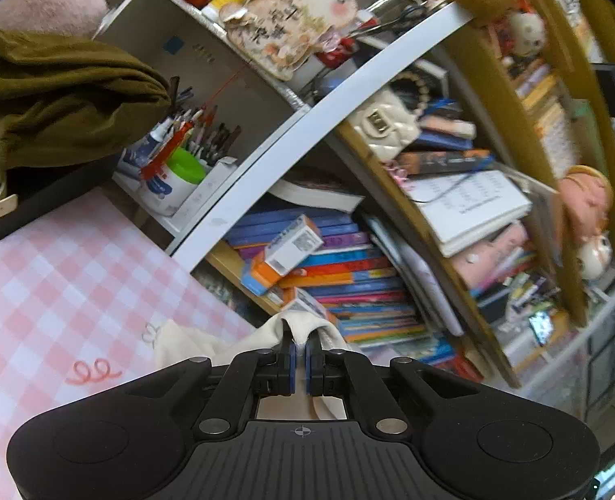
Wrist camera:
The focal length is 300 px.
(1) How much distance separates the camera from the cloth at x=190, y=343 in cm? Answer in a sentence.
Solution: I'd estimate 31.1cm.
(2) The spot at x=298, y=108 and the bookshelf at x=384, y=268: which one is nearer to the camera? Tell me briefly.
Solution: Should be the spot at x=298, y=108.
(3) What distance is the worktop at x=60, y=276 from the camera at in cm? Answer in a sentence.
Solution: It's roughly 24.1cm from the lens.
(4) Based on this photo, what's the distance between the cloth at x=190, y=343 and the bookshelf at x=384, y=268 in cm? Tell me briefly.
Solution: About 39.5cm.
